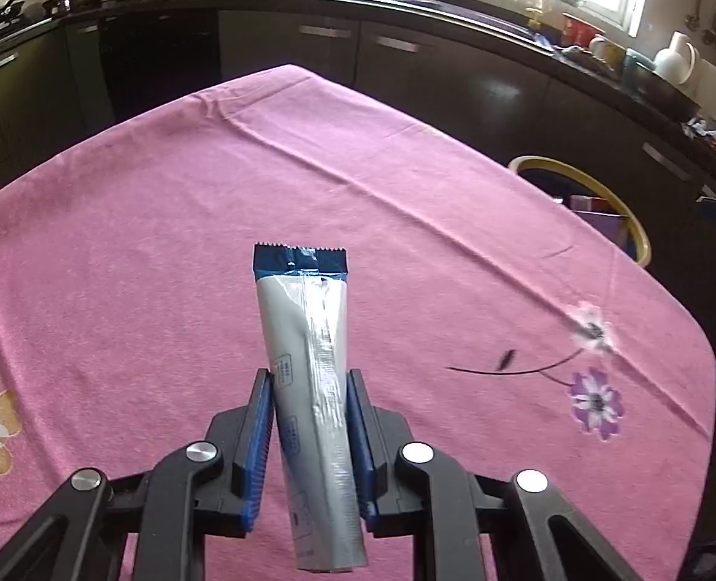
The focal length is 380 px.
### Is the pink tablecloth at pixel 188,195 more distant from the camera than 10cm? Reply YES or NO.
YES

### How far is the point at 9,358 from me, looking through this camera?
around 14.3cm

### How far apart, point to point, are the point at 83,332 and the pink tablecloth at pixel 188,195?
around 13.0cm

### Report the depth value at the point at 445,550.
around 5.4cm

